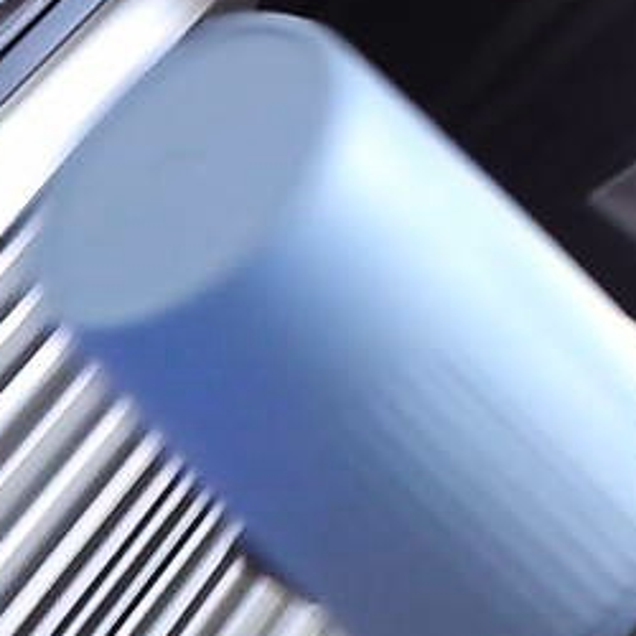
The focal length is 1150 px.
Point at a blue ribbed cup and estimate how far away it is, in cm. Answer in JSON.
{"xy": [375, 357], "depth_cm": 16.6}
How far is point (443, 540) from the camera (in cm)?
17.0
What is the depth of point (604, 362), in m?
0.183
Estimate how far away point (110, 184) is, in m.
0.198
